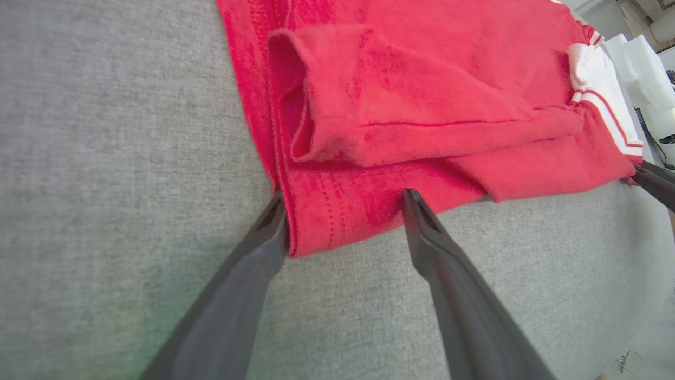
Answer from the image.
Depth of pixel (x=454, y=145) from the viewer?
0.111 metres, roughly.
Which is nearer to us in this shot, pixel (x=437, y=291) or pixel (x=458, y=46)?
Pixel (x=437, y=291) is closer to the camera.
distance camera pixel (x=304, y=365)
The camera is 0.094 metres from pixel (x=304, y=365).
Given 0.029 metres, is pixel (x=229, y=328) nearer the camera than that?
Nope.
Could you work out the distance between pixel (x=458, y=46) and pixel (x=175, y=319)?
About 0.194 metres.
What's the spatial distance between pixel (x=125, y=257) and pixel (x=229, y=328)?
They're about 0.040 metres apart.
